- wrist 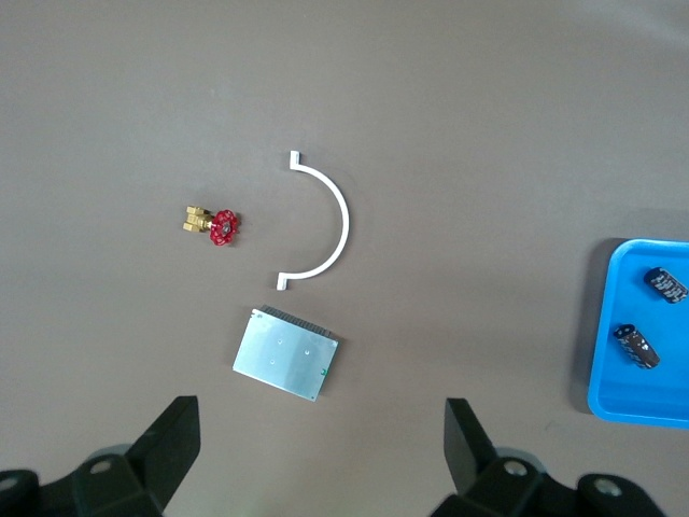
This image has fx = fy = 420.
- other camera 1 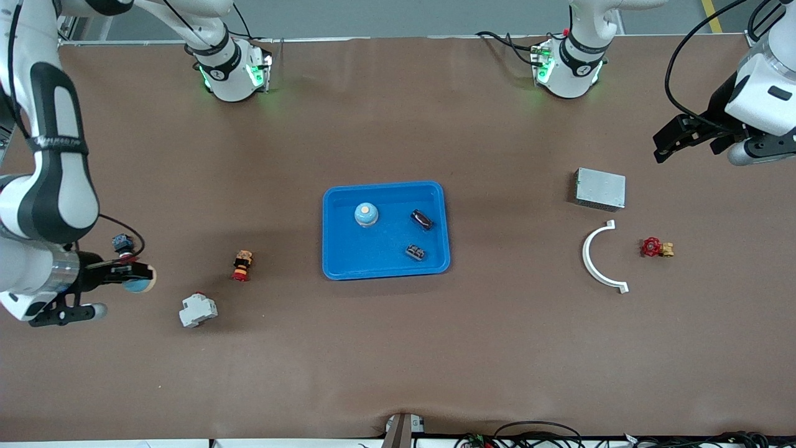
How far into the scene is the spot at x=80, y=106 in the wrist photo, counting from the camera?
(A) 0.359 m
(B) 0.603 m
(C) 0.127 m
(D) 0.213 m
B
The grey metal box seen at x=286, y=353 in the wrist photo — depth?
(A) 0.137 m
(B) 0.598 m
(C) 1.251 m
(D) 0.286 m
B
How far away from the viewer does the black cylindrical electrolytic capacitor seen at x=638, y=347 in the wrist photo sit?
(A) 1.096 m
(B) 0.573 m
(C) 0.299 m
B
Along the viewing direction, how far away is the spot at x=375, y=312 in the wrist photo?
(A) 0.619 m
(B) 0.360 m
A
